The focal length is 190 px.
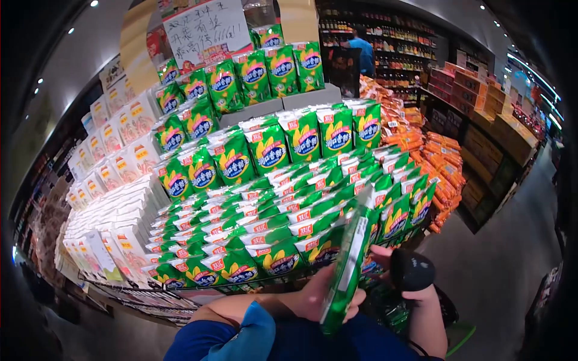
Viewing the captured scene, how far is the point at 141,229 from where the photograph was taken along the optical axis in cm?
38.1

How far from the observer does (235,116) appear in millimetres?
612

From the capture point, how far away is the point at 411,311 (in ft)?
0.784

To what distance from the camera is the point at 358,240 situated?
0.199 m

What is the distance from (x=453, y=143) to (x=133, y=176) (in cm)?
124.2

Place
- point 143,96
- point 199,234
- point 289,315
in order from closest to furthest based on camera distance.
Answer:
point 289,315 → point 199,234 → point 143,96

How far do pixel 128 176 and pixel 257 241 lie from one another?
58.1 centimetres

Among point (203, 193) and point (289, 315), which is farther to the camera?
point (203, 193)

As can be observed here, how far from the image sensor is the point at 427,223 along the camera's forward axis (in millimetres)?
442

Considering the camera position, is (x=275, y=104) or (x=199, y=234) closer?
(x=199, y=234)

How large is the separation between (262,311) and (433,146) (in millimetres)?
704

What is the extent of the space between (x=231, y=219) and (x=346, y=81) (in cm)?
63.8

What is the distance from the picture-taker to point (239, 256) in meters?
0.350

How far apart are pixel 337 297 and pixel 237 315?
0.760ft

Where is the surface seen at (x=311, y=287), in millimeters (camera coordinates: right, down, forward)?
(36, 159, 267)

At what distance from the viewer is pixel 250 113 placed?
62.7 cm

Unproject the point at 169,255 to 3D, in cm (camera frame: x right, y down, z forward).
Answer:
(-28.7, 16.0, 35.8)

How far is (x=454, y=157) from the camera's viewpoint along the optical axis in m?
0.451

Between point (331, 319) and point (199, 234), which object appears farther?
point (199, 234)

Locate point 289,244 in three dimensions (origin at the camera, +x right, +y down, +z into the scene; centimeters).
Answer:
(0.1, 11.3, 36.1)

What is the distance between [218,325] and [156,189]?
0.481m

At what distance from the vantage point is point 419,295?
19.5cm

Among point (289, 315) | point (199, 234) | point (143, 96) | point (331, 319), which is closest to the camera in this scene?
point (331, 319)
